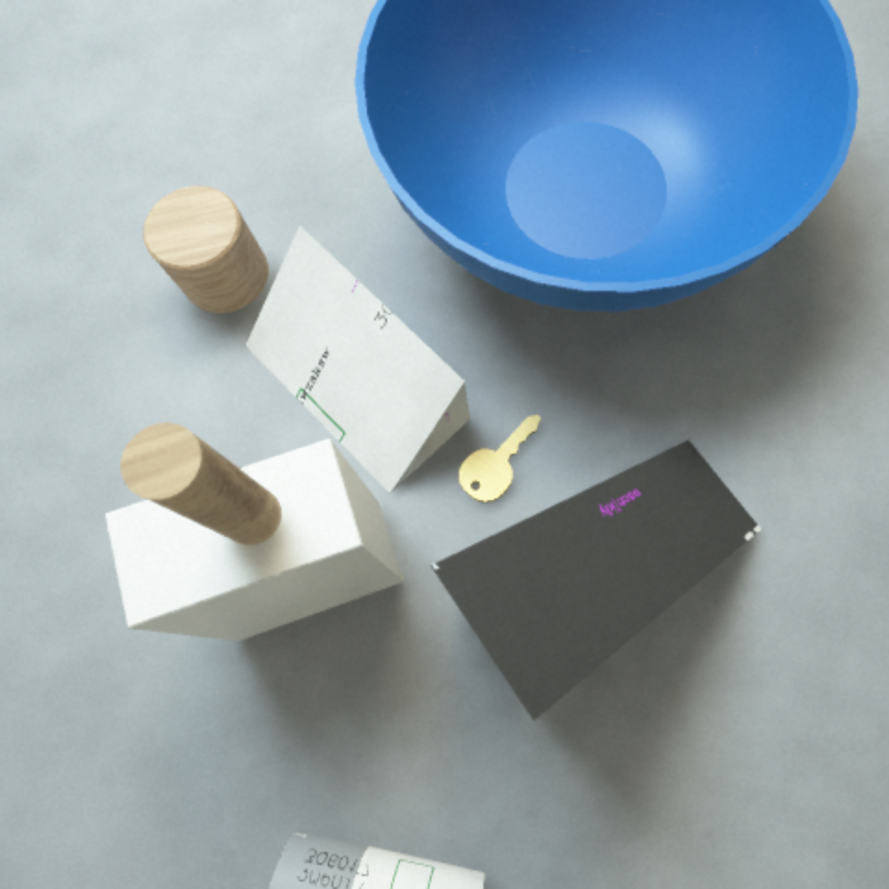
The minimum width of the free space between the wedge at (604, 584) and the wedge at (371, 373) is 4.8 cm.
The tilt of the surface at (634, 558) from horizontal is 41 degrees.
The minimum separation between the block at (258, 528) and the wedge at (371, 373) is 0.5 cm.
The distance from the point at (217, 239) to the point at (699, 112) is 20.4 cm.
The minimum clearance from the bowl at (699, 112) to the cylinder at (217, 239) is 5.9 cm.
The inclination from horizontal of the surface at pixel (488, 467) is 0 degrees.
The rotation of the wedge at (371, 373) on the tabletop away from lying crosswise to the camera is 46 degrees.
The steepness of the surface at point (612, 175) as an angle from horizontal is 0 degrees.
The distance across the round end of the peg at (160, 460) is 1.6 cm.
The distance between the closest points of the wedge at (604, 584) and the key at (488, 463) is 2.3 cm.
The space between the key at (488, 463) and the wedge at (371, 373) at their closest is 1.2 cm.
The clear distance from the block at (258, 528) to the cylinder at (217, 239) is 9.7 cm.
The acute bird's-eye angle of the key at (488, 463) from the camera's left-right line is 47 degrees.
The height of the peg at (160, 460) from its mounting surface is 5.3 cm.
